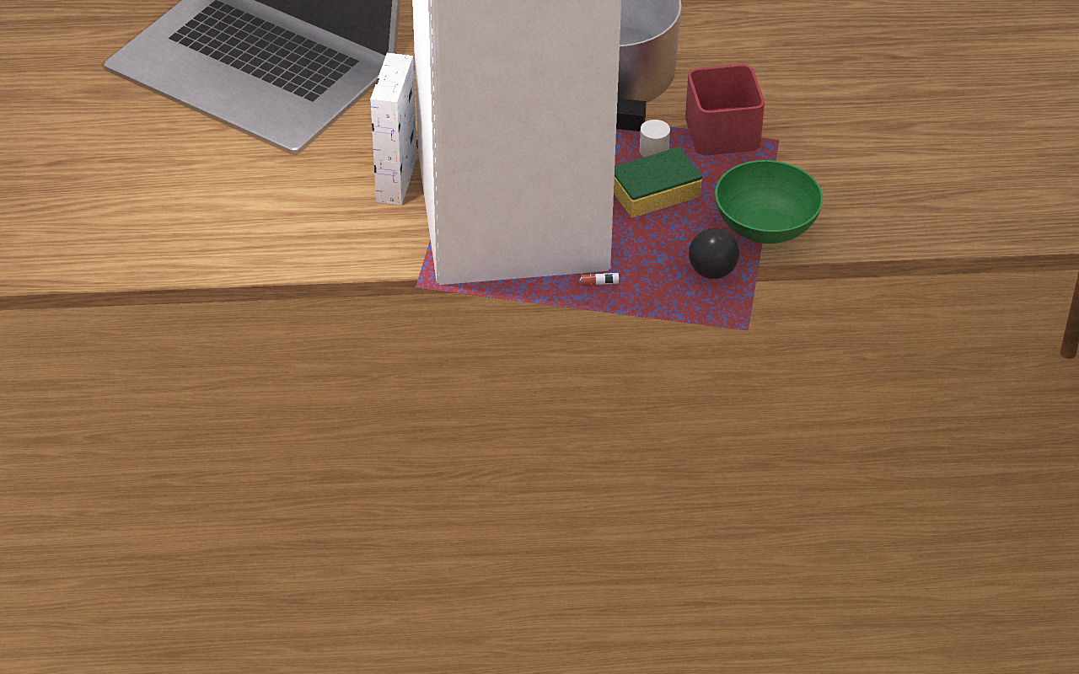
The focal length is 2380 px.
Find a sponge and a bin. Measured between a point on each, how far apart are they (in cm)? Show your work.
Sponge: pixel (657, 182), depth ≈ 322.2 cm
Bin: pixel (724, 109), depth ≈ 327.2 cm
Difference in the image plane ≈ 14.0 cm
Depth difference = 327.2 - 322.2 = 5.0 cm
Straight-line distance = √(difference in the image plane² + depth difference²) = √(14.0² + 5.0²) = 14.9 cm
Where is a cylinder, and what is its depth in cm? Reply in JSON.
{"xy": [654, 137], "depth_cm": 328.7}
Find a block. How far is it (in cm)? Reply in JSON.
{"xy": [630, 114], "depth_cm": 333.8}
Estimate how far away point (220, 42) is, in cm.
347.2
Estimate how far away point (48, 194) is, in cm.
325.3
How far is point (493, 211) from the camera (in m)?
3.053
